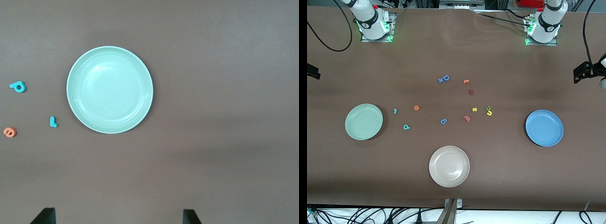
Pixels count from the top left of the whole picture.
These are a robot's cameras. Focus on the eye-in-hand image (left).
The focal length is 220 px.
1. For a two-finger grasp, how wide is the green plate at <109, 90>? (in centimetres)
20
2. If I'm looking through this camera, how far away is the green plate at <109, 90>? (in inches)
20
